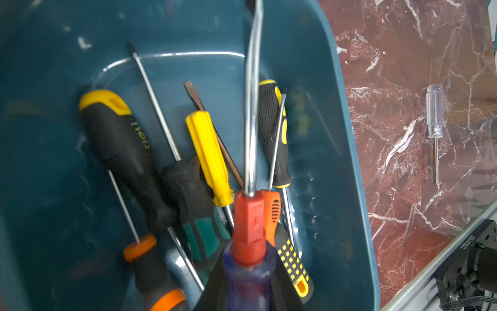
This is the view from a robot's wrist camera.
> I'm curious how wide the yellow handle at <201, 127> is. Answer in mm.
Somewhere near 16 mm.
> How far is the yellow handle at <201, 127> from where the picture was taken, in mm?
It's roughly 121 mm from the lens.
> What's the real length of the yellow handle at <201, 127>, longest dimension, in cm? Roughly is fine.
Looks like 7 cm.
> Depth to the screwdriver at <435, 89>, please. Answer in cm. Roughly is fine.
Estimated at 26 cm.
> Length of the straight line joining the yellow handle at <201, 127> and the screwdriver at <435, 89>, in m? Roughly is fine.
They're about 0.35 m apart.
